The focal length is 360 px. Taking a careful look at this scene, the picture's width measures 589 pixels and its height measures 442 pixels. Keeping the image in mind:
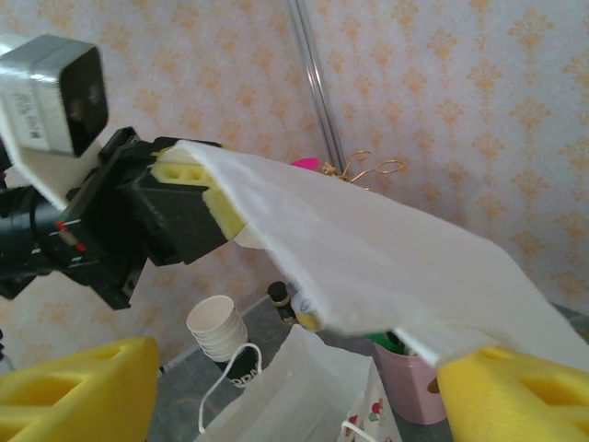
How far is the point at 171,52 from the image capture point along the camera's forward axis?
0.727m

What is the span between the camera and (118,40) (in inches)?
26.44

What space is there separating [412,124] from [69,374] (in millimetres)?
775

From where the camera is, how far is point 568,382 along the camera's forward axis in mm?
69

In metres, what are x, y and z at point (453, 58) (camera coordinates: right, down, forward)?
(0.265, -0.273, 0.611)

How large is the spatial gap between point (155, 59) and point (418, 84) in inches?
20.53

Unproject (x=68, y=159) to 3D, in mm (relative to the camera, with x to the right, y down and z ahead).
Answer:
(-123, -31, 190)

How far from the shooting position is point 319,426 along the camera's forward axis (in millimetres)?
482

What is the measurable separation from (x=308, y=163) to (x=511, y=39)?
1.317 feet

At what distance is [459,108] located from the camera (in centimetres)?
64.8

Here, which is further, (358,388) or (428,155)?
(428,155)

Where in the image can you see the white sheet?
(368, 258)

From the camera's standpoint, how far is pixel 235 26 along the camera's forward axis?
0.780m

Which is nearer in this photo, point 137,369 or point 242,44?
point 137,369

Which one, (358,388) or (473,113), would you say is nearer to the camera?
(358,388)

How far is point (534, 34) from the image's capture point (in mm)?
500

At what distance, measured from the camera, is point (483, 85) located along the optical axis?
1.939ft

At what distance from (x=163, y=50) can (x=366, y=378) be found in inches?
27.64
